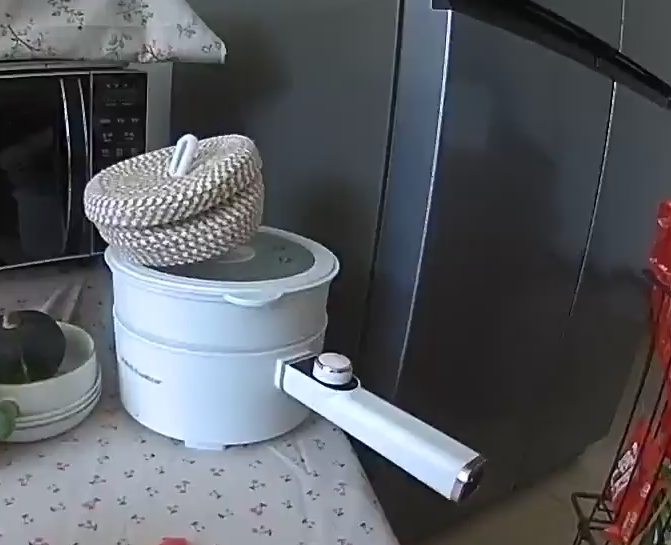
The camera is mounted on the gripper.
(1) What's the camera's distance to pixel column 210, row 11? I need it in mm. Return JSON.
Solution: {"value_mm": 937}
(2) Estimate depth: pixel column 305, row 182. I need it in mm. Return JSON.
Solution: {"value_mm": 807}
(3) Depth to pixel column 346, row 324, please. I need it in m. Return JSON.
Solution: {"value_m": 0.774}
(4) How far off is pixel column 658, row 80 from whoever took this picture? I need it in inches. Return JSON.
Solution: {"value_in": 38.5}
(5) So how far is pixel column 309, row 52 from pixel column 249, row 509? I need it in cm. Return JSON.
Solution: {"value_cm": 56.4}
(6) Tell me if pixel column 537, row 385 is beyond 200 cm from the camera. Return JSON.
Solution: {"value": false}
